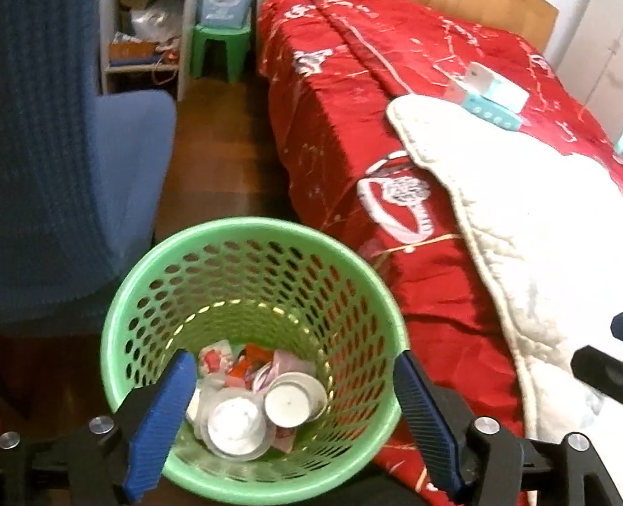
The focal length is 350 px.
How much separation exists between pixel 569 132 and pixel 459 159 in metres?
1.036

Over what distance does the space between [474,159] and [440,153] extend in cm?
5.0

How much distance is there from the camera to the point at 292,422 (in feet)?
1.084

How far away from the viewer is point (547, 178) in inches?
19.23

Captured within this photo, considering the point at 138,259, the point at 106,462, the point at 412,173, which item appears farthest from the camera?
the point at 412,173

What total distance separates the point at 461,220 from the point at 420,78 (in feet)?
1.423

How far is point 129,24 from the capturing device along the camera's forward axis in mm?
1084

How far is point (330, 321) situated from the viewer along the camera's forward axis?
41.6 centimetres

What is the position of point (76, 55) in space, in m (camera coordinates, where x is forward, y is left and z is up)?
(0.112, 0.107, 0.093)

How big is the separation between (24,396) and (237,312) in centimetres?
56.1

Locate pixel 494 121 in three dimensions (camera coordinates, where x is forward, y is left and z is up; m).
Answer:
(0.599, -0.377, 0.270)

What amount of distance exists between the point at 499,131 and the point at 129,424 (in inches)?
25.98

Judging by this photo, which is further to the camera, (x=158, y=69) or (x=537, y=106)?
(x=158, y=69)

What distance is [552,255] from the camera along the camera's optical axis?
12.05 inches

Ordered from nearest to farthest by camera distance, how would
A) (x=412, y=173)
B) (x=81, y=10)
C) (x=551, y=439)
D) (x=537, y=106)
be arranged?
(x=81, y=10) < (x=551, y=439) < (x=412, y=173) < (x=537, y=106)

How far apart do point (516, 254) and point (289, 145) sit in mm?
631

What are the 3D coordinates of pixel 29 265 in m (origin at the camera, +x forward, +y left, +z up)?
(0.211, 0.227, -0.008)

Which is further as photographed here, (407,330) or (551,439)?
(407,330)

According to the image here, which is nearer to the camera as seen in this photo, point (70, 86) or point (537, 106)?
point (70, 86)

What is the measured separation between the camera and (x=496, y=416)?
9.63 inches

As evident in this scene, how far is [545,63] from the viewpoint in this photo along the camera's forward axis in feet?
4.511

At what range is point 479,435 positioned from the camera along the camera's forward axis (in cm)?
6.6

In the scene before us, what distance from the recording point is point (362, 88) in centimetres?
64.4
